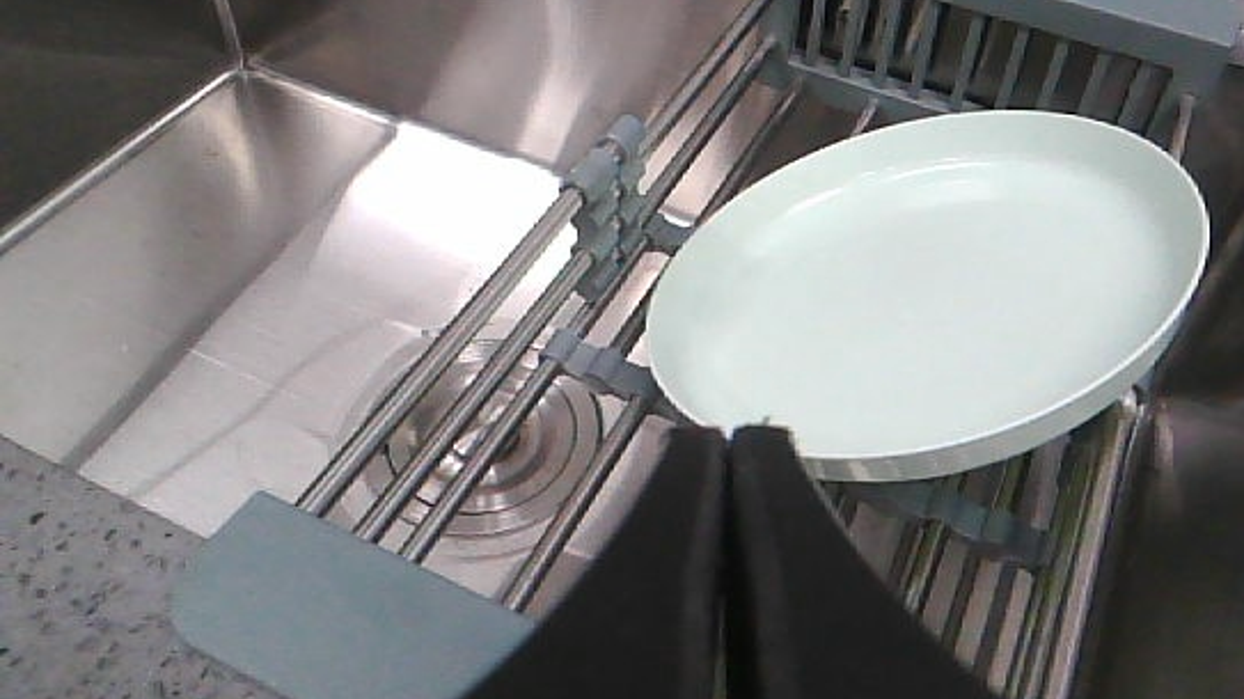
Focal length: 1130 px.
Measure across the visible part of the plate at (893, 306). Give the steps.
True size ≈ 17.4 cm
Edge pixels: (651, 367), (1207, 228)
Size in the image = √((1207 − 651)² + (367 − 228)²) = 573 px
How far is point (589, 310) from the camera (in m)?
0.391
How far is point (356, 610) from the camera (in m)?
0.240
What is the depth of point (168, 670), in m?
0.231
